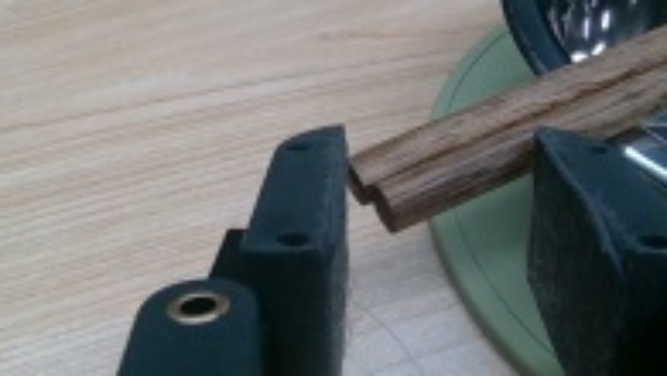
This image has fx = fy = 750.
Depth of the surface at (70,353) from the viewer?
Estimated at 15.4 centimeters.

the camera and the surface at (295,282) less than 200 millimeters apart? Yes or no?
yes

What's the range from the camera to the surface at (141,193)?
That's 18.1 centimeters.

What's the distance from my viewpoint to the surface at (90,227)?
I'd say 17.5 centimeters.

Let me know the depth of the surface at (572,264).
Approximately 8.5 centimeters.

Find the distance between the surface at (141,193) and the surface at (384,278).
Around 6.3 centimeters, point to point.

